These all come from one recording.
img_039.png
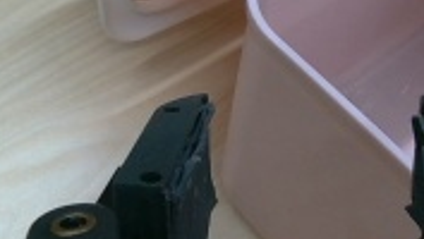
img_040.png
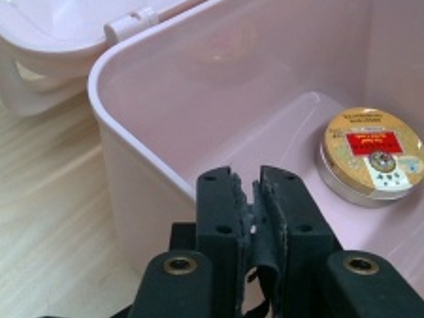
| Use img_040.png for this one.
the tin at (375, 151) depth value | 27.2cm |
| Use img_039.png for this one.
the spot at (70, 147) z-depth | 26.4cm |
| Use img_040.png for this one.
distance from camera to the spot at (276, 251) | 8.6cm |
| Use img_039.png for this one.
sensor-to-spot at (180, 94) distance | 28.6cm |
